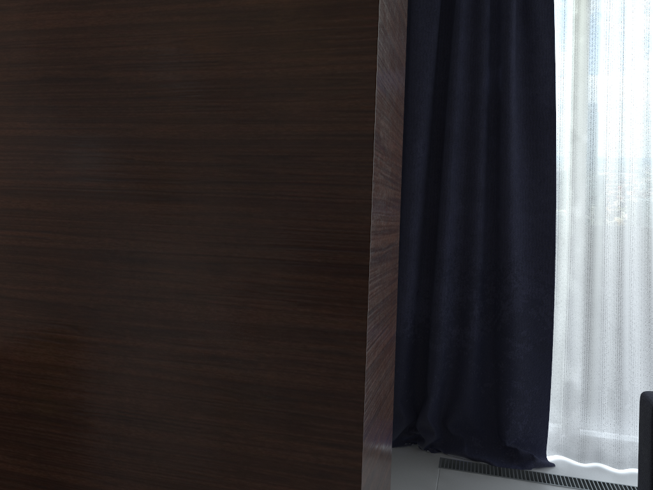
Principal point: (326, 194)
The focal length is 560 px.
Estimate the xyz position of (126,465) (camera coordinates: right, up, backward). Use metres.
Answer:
(-0.47, -0.63, -1.32)

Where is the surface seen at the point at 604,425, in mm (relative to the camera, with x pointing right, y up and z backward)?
(1289, -1069, -2614)

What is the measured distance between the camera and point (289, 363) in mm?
1224

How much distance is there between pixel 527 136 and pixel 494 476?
5.06ft

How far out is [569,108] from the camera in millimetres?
2721

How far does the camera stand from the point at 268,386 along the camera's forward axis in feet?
4.05

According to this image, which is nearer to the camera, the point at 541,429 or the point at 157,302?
the point at 157,302

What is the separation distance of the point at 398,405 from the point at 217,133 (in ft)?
6.35

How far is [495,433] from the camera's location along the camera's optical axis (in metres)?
2.70

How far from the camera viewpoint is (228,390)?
1259 millimetres

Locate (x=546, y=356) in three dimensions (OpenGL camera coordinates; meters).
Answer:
(1.03, -0.76, -2.63)

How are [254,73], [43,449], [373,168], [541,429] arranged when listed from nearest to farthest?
[373,168] → [254,73] → [43,449] → [541,429]

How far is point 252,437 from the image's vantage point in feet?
4.06

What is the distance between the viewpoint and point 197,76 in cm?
131

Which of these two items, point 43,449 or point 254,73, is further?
point 43,449

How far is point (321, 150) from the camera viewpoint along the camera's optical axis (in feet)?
4.02

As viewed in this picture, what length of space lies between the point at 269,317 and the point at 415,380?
178 cm

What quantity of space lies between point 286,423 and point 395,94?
2.75 feet

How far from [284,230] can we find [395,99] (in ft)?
1.61

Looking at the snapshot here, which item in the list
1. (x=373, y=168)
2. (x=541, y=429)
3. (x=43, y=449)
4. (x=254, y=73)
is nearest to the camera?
(x=373, y=168)

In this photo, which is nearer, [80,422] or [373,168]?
[373,168]

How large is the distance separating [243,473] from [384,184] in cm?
72

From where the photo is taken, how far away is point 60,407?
4.50 feet
